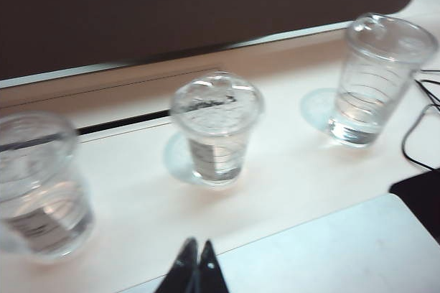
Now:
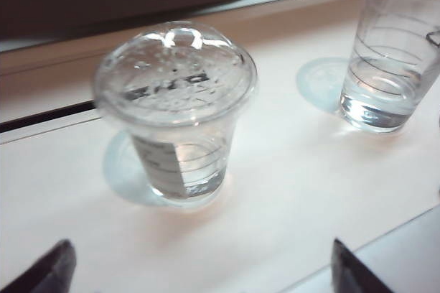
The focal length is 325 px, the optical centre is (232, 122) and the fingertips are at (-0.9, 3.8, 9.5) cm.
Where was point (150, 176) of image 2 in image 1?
[196, 164]
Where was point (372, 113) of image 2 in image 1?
[350, 132]
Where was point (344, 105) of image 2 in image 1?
[331, 126]
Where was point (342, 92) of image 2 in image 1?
[331, 116]
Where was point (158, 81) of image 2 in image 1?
[205, 109]
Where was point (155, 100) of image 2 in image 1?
[203, 120]
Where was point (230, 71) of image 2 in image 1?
[249, 105]
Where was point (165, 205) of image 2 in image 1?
[202, 184]
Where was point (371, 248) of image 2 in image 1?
[328, 217]
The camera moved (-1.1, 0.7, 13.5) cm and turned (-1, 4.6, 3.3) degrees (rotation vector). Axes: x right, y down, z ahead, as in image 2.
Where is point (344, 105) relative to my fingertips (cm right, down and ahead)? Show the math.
Match in image 1: (331, 126)
Lens distortion: small
With the camera's turn undone = (331, 126) rotated by (1, -4.6, -3.3) degrees = (303, 115)
Shift in x = 303 - 344 = -41 px
Pixels from centre = 303 - 232 = 71 px
Depth = (focal length · move right - pixels from centre · move ahead) / shift = (325 · (-1.1) - 71 · 13.5) / (-41) = (-357.5 - 958.5) / (-41) = -1316 / (-41) = 32.1 cm
Right of the camera = (x - centre x) · depth / focal length = (344 - 232) · 32.1 / 325 = 11.1 cm
Down from the camera = (y - centre y) · depth / focal length = (105 - 122) · 32.1 / 325 = -1.7 cm
From the fingertips = (right, down, depth) - fingertips = (11.1, -1.7, 32.1) - (-0.9, 3.8, 9.5) = (12.0, -5.5, 22.6) cm
Between the fingers? no
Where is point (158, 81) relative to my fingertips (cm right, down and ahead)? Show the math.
Match in image 1: (205, 109)
Lens distortion: small
With the camera's turn undone = (205, 109) rotated by (1, -4.6, -3.3) degrees = (178, 106)
Shift in y = 106 - 81 = 25 px
Pixels from centre = 106 - 122 = -16 px
Depth = (focal length · move down - pixels from centre · move ahead) / shift = (325 · 0.7 - (-16) · 13.5) / 25 = (227.5 - (-216)) / 25 = 443.5 / 25 = 17.7 cm
Right of the camera = (x - centre x) · depth / focal length = (158 - 232) · 17.7 / 325 = -4.0 cm
Down from the camera = (y - centre y) · depth / focal length = (81 - 122) · 17.7 / 325 = -2.2 cm
From the fingertips = (right, down, depth) - fingertips = (-4.0, -2.2, 17.7) - (-0.9, 3.8, 9.5) = (-3.1, -6.0, 8.2) cm
Between the fingers? no
